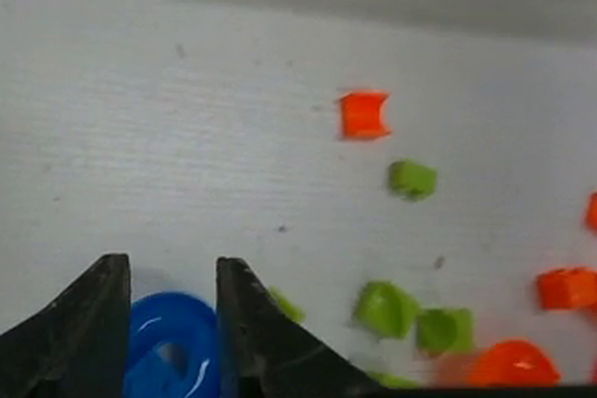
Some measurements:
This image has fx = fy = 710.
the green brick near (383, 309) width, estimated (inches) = 0.8
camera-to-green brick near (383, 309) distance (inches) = 10.3
